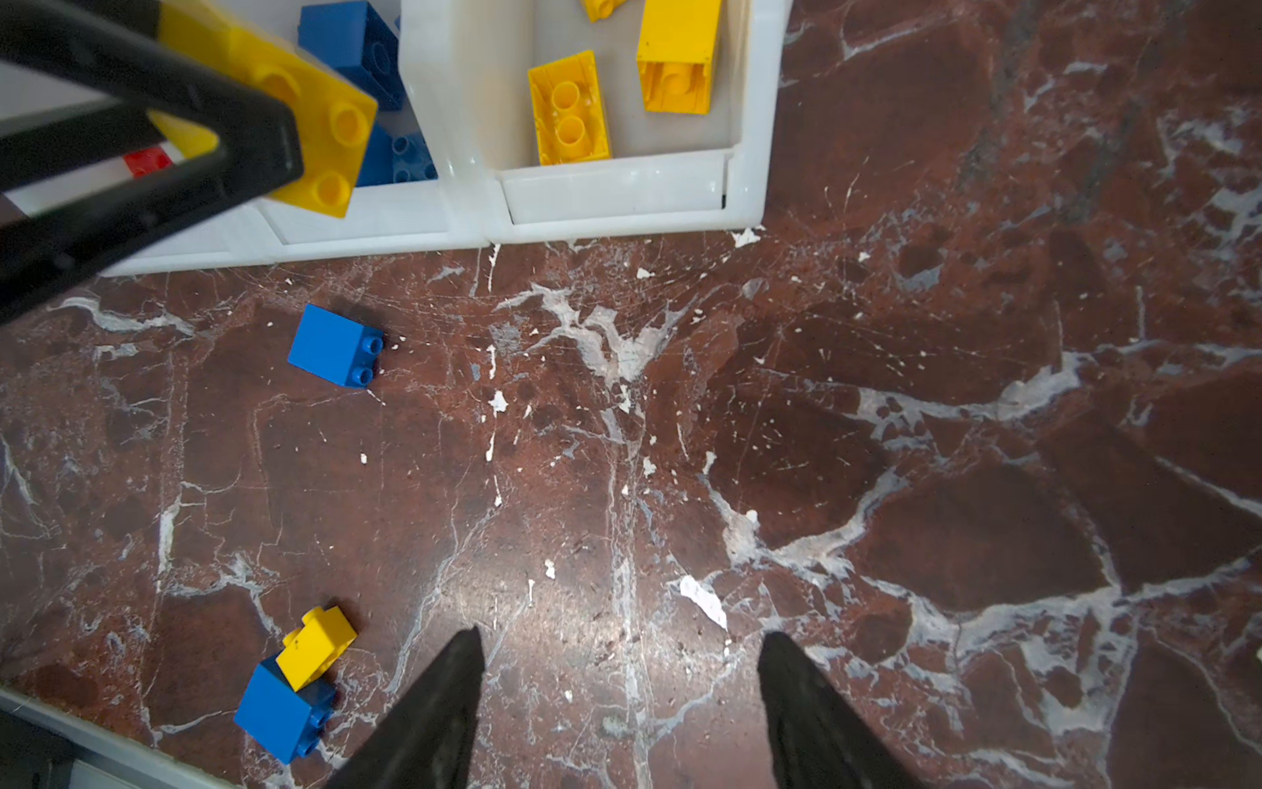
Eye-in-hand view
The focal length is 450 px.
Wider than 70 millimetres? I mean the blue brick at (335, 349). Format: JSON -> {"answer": false}
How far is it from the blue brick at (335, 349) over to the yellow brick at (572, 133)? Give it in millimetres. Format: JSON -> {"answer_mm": 157}
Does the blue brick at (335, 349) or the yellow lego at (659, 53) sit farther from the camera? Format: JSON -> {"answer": "blue brick"}
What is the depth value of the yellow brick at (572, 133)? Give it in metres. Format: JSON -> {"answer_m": 0.205}
